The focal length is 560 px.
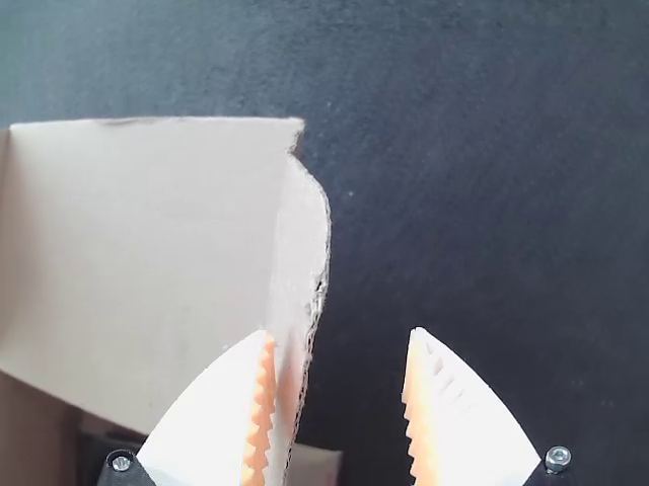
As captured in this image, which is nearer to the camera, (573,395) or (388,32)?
(573,395)

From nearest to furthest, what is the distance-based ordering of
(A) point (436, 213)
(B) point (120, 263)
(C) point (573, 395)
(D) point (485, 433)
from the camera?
(D) point (485, 433) → (B) point (120, 263) → (C) point (573, 395) → (A) point (436, 213)

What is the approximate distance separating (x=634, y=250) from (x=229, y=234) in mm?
207

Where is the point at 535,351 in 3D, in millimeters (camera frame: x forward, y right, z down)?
(259, 101, 48)

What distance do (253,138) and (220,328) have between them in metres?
0.068

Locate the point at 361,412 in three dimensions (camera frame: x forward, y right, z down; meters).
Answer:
(0.273, 0.015, 0.080)

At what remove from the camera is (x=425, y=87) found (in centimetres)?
31.7

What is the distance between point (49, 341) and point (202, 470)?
0.156 meters

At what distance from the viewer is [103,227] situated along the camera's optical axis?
212 millimetres

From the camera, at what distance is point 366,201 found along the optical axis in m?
0.305

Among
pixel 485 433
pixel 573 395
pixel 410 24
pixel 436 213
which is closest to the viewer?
pixel 485 433

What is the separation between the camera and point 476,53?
0.315 m

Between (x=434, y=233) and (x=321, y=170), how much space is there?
7.5 centimetres

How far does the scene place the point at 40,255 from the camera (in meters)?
0.223

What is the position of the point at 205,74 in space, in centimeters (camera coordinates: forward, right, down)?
(36.5, -8.9, -12.7)

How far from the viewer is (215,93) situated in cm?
35.7

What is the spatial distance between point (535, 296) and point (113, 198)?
20.5cm

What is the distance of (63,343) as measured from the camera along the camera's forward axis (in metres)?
0.215

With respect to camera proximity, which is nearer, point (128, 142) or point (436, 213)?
point (128, 142)

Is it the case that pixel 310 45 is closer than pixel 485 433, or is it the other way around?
pixel 485 433

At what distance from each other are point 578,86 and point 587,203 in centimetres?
7.7

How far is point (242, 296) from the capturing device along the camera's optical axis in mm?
190

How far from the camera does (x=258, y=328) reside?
0.188 metres
